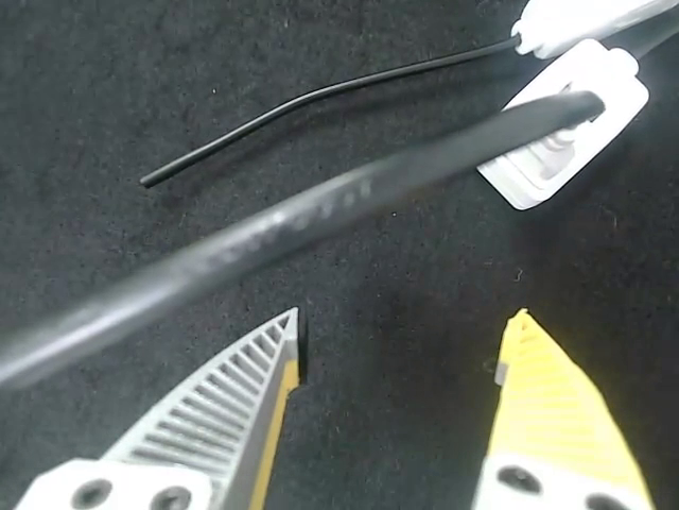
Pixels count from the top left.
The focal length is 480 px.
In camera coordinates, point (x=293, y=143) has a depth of 0.164 metres.
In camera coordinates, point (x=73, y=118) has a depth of 0.168 metres.
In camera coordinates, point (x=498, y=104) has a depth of 0.163 metres.
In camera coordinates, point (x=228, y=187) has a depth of 0.164 metres.
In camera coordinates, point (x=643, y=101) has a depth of 0.146 metres.
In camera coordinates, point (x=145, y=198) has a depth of 0.165 metres.
